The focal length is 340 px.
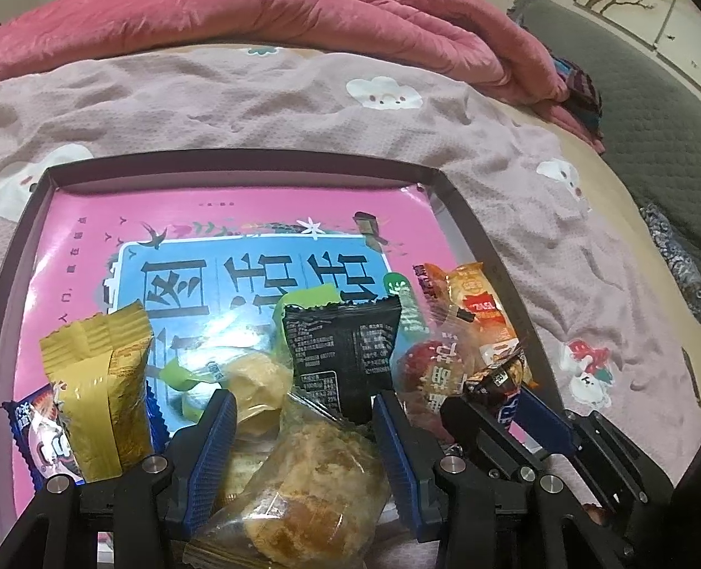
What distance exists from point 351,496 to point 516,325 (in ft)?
0.537

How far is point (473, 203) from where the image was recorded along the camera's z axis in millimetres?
290

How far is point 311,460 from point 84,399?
0.225 feet

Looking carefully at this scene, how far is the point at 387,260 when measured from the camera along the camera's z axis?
0.225 meters

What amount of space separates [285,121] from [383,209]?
11.3 centimetres

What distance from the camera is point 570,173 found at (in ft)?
1.268

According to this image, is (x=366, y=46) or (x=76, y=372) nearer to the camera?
(x=76, y=372)

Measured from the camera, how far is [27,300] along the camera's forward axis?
0.404 feet

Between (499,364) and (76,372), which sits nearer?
(76,372)

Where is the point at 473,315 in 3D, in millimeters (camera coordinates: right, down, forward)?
(70, 16, 186)

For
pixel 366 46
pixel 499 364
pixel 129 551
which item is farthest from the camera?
pixel 366 46

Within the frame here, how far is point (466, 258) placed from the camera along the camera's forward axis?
244mm

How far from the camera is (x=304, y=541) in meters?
0.076

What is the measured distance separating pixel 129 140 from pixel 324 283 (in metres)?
0.193

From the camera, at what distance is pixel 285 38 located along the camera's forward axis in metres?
0.493

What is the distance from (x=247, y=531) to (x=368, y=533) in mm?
39

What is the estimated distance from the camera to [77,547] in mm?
38

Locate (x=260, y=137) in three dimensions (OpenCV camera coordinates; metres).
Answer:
(-0.068, -0.118, 0.248)

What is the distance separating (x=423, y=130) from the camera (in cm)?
30.5

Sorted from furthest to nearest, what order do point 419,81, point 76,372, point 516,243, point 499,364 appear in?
point 419,81, point 516,243, point 499,364, point 76,372

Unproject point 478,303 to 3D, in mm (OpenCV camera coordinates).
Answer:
(77, 10, 195)

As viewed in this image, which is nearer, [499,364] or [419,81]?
[499,364]

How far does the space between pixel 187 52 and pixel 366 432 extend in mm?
416
